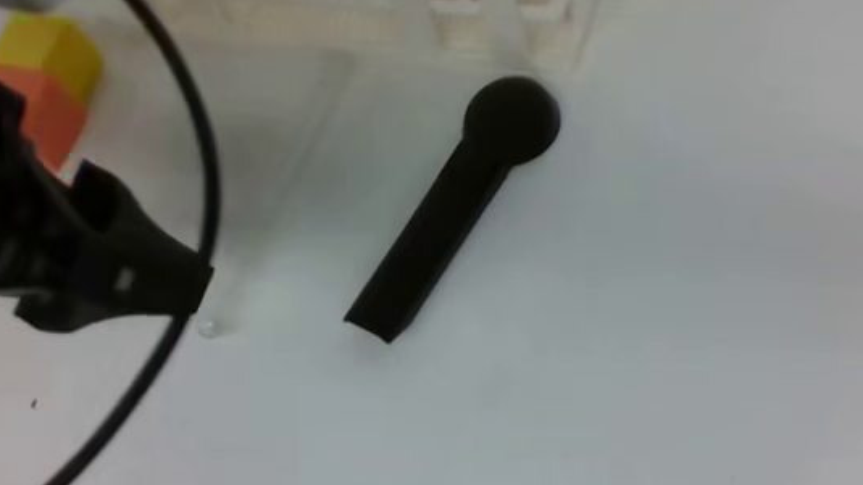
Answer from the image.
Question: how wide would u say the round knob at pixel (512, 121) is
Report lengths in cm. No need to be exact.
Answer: 4cm

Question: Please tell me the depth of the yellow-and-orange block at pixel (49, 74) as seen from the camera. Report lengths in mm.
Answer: 462mm

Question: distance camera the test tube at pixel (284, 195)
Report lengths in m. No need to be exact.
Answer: 0.46m

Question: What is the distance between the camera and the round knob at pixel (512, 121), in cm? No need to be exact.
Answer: 44cm

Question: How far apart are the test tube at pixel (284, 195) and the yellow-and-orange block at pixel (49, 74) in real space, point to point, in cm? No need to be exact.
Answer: 12cm

